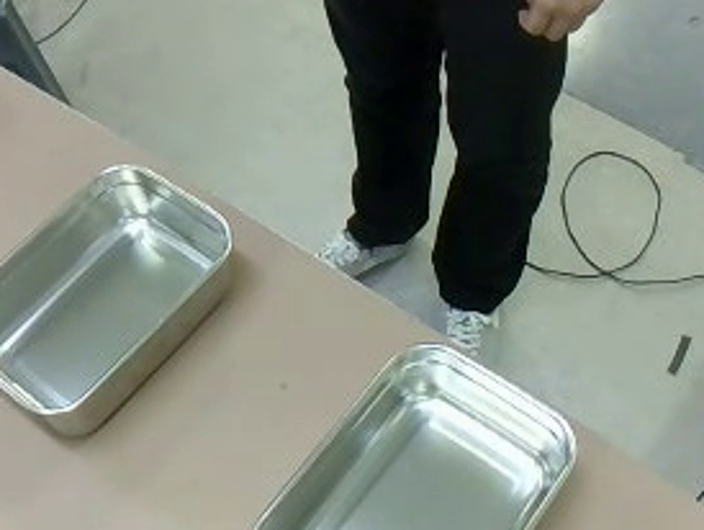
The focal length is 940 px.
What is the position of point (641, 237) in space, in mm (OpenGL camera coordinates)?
(538, 57, -1692)

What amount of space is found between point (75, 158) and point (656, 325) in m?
1.146

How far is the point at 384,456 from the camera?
583 millimetres

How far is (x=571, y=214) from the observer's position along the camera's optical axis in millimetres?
1740

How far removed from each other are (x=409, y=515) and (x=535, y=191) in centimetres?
74.4

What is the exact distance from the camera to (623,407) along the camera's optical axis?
149.8cm

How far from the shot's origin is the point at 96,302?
68.1 centimetres

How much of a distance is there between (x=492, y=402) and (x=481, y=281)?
80.3 cm

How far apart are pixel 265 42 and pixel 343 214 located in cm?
51.1

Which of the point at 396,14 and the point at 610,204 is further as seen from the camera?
the point at 610,204

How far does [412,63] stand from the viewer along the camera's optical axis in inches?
47.12

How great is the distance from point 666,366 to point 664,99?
64.3 centimetres

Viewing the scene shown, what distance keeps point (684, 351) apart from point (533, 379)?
0.274m

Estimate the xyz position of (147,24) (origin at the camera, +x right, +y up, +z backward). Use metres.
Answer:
(-0.453, 0.551, -2.048)

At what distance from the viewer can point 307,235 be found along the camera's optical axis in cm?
166.9

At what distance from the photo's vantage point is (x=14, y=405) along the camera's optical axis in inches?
24.92

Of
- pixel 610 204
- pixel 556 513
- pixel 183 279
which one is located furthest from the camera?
pixel 610 204

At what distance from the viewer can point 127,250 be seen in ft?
2.293

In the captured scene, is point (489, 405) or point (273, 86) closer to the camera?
point (489, 405)

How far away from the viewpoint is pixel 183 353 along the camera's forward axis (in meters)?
0.638

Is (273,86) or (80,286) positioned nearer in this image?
(80,286)

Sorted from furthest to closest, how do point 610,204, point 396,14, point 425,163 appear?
point 610,204, point 425,163, point 396,14

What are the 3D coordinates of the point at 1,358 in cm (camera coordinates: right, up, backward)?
(-25.5, -6.6, -64.7)
